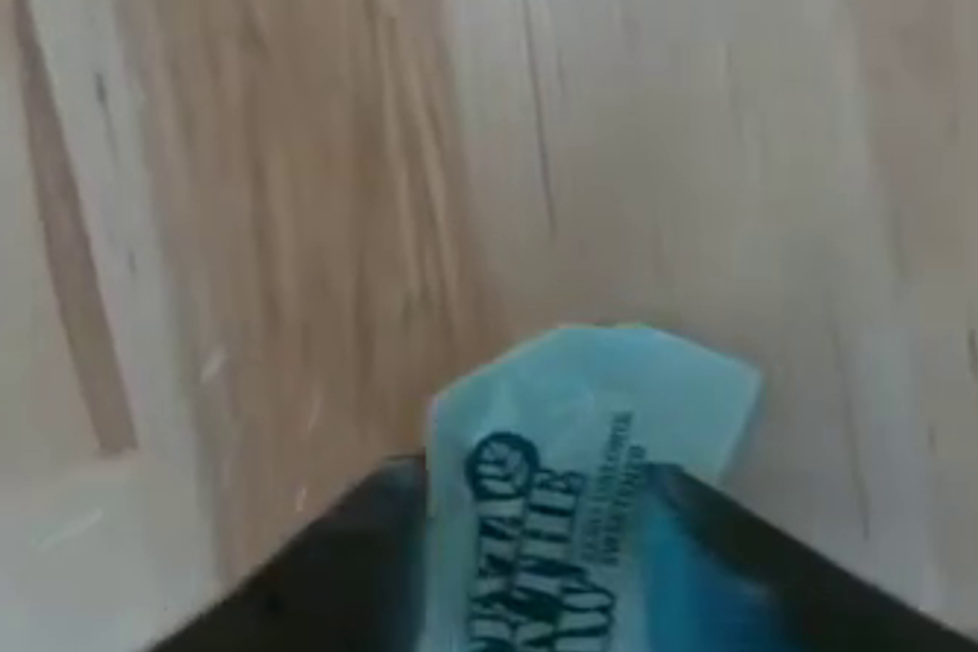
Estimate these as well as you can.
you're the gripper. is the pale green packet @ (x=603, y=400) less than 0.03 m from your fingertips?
yes
